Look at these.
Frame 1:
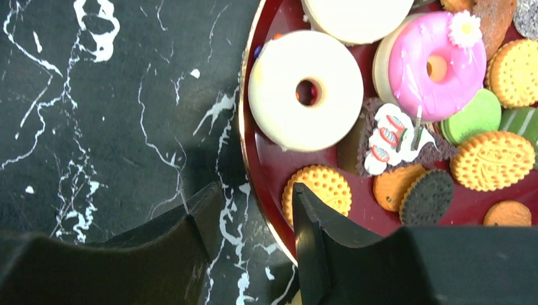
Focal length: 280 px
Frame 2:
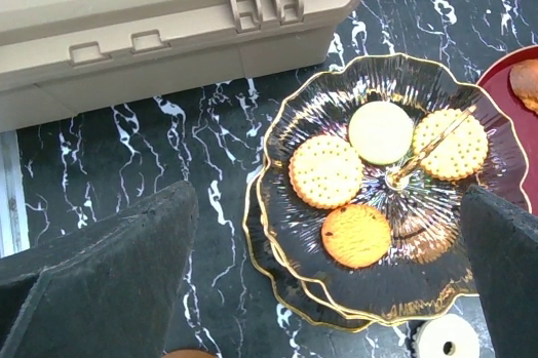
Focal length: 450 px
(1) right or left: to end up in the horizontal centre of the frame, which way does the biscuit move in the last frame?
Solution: Left.
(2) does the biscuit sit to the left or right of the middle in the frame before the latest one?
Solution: Right.
